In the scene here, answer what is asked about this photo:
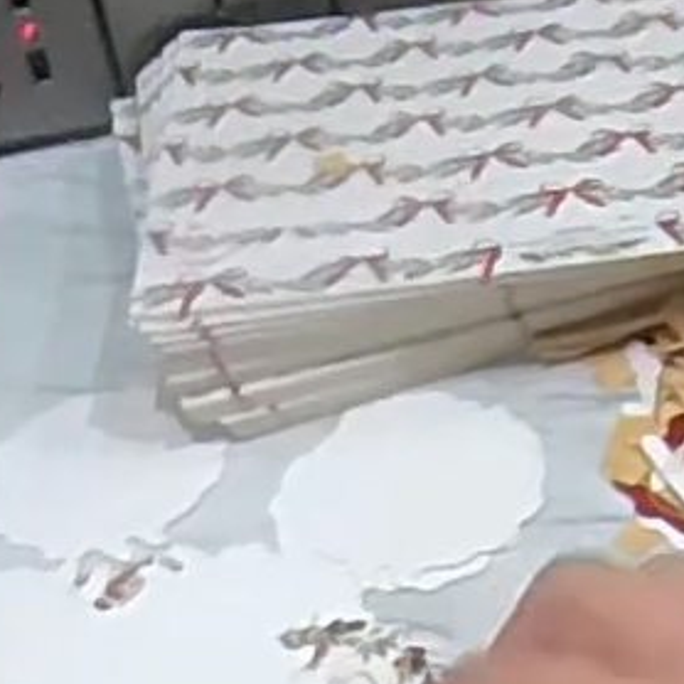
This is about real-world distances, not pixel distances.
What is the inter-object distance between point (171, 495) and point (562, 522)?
0.111m

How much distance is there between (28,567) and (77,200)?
189 millimetres

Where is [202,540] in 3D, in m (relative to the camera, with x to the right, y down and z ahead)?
(-0.037, 0.053, 0.420)

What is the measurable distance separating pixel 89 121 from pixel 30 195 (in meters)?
0.039

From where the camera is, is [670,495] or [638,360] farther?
[638,360]

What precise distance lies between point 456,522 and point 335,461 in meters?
0.043

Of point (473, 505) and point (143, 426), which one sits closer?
point (473, 505)

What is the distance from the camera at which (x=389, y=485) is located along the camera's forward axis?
0.426 m

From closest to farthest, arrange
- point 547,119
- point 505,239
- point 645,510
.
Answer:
point 645,510 < point 505,239 < point 547,119

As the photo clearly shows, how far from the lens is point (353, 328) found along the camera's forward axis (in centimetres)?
44.1

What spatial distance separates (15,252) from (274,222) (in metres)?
0.124

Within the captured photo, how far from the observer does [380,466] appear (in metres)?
0.433

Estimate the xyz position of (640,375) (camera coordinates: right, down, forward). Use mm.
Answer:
(88, 10, 443)

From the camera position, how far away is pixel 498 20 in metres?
0.549

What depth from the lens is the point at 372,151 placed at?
1.623 ft

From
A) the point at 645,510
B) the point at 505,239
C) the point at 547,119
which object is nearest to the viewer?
the point at 645,510

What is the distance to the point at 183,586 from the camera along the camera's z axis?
40.6cm

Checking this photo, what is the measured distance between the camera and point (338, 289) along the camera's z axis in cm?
44.0

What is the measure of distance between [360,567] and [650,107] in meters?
0.186

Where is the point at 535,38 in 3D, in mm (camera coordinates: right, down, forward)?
(68, -108, 536)

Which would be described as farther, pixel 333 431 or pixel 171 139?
pixel 171 139

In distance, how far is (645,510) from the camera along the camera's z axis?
0.403 meters

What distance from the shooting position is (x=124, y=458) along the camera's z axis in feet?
1.483
